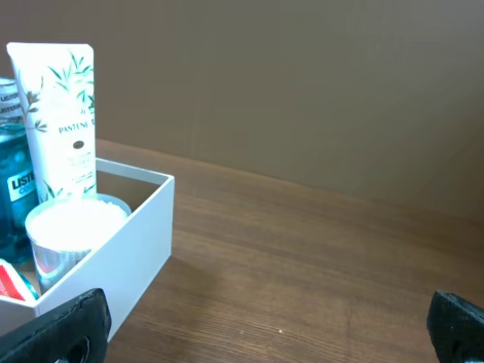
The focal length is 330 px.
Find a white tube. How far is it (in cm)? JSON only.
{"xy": [52, 66], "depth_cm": 26.9}
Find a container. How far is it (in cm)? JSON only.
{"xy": [119, 267], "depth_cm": 26.3}
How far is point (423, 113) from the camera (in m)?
0.55
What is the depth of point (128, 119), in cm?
62.5
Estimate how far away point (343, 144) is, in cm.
59.2
